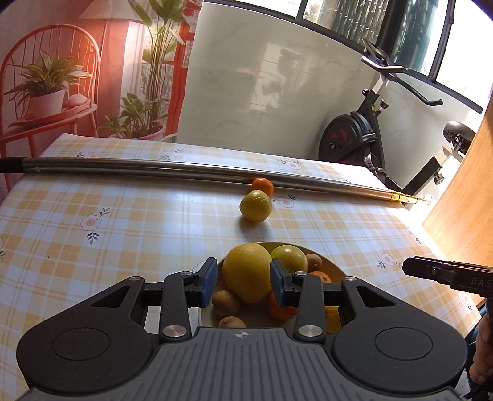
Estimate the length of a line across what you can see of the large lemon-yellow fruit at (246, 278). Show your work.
Physical size ~ 6.0 cm
Opposite edges: (246, 302), (247, 243)
Apparent size = sqrt((247 - 246)**2 + (302 - 243)**2) = 59 px
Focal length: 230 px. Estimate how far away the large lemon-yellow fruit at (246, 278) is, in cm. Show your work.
Distance from the camera = focal length * physical size / apparent size = 230 * 6.0 / 59 = 23.4 cm
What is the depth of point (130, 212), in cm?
30.2
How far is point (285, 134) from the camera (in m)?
1.573
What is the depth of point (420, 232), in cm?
45.8
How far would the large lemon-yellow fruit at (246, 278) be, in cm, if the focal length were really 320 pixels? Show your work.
Distance from the camera = focal length * physical size / apparent size = 320 * 6.0 / 59 = 32.5 cm
